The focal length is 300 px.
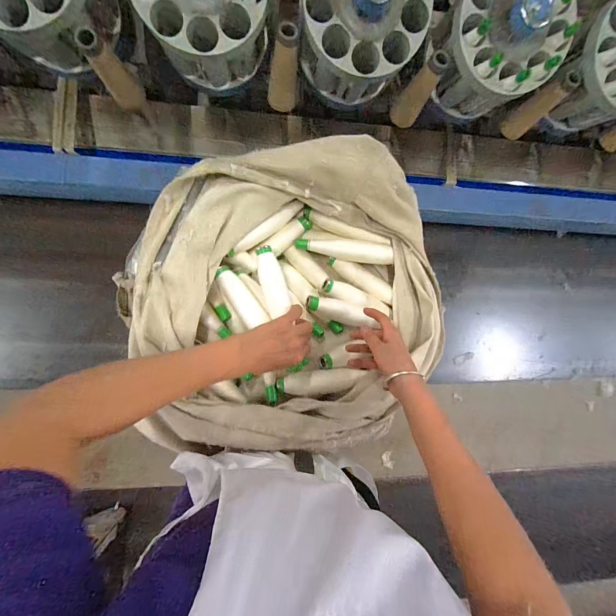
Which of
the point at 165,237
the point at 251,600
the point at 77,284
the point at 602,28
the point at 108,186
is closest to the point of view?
the point at 251,600

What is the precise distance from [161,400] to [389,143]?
3.792 feet

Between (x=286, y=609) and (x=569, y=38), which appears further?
(x=569, y=38)

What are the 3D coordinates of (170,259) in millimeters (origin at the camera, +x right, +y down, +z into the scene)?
(-202, -71, 445)

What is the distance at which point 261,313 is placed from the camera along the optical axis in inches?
18.49

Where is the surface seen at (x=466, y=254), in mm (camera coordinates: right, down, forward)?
(654, -222, 1251)

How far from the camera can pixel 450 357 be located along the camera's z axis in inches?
51.06

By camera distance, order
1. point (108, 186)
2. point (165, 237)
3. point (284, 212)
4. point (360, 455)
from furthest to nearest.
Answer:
point (360, 455) → point (108, 186) → point (284, 212) → point (165, 237)

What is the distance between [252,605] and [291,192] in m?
0.463

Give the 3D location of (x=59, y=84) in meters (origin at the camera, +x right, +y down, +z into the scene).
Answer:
(-0.672, -0.605, 0.821)

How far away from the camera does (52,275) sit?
1029 mm

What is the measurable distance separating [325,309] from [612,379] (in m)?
1.599

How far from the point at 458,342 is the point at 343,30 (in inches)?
45.10

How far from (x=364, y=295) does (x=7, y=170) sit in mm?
1095

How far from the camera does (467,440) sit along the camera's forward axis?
1.239 meters

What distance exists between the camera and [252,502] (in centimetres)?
23.1

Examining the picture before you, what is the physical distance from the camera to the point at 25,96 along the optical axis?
866 millimetres

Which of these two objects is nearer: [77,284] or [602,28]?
[602,28]

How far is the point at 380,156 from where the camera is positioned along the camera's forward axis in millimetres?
495

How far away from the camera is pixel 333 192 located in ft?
1.590

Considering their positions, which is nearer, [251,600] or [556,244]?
[251,600]

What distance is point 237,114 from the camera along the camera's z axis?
1033 millimetres

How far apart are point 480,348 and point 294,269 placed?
1077 mm
